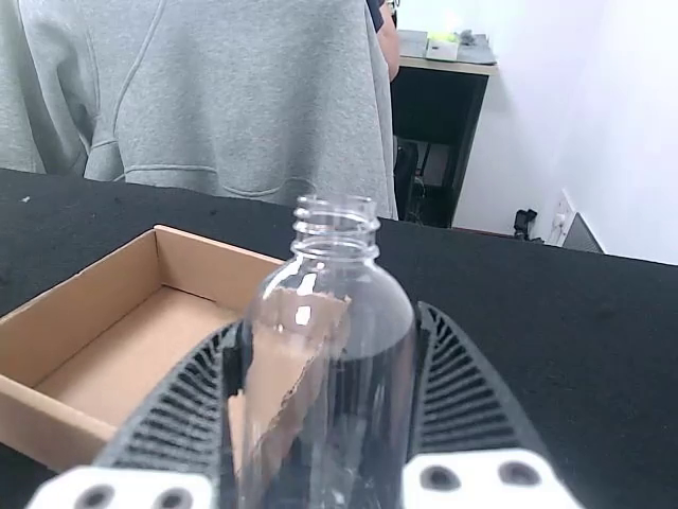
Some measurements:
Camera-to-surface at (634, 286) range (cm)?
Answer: ~40.4 cm
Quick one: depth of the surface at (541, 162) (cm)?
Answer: ~108.0 cm
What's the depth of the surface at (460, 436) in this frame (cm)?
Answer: ~8.7 cm
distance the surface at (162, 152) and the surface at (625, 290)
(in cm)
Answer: ~45.1 cm
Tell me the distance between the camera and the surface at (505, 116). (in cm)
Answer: ~105.4 cm
